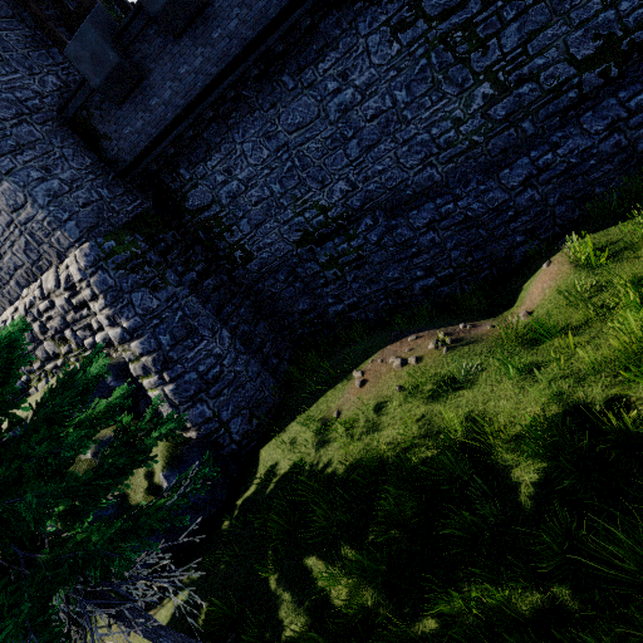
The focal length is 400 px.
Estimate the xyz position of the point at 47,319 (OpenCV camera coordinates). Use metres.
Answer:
(-9.72, -0.12, 14.66)

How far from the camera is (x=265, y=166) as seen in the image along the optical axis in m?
13.2

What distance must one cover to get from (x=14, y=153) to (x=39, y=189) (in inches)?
45.2

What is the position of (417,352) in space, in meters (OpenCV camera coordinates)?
(2.48, 0.76, 10.30)

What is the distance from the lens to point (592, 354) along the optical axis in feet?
21.6

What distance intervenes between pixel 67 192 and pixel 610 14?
15766 millimetres

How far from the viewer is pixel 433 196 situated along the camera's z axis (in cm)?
1250

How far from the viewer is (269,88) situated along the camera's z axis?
11.5m

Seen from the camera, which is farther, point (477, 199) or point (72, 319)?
point (72, 319)

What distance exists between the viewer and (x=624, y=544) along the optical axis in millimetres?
4839

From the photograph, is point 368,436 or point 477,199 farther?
point 477,199

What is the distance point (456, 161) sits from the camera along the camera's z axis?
11.8 m

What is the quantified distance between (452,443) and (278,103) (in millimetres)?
10620

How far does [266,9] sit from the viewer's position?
1003 centimetres

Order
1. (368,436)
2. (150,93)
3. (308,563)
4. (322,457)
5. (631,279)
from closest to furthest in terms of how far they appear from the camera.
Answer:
(631,279), (308,563), (368,436), (322,457), (150,93)

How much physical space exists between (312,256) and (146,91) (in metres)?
7.41

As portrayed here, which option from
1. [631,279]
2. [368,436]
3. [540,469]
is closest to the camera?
[540,469]

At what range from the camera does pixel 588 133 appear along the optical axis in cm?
1018

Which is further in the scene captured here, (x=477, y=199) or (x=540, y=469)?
(x=477, y=199)

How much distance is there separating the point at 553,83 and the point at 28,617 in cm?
1448

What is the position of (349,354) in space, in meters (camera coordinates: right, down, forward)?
(0.90, 1.00, 12.63)

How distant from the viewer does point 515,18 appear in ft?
30.8

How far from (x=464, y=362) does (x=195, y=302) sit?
8845 millimetres
